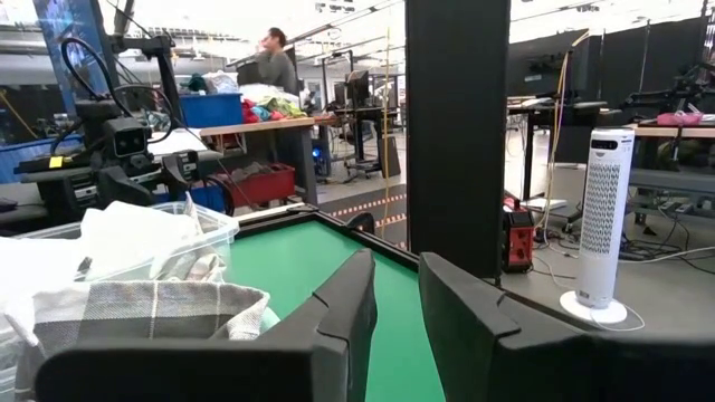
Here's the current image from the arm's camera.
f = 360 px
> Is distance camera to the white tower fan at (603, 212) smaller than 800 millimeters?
no
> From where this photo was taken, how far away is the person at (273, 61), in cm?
321.0 centimeters
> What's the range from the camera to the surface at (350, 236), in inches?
28.6 inches
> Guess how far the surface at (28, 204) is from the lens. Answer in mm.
908 millimeters
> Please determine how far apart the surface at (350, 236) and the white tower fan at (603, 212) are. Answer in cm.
152.5 centimeters
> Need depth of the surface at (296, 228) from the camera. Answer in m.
0.803 meters
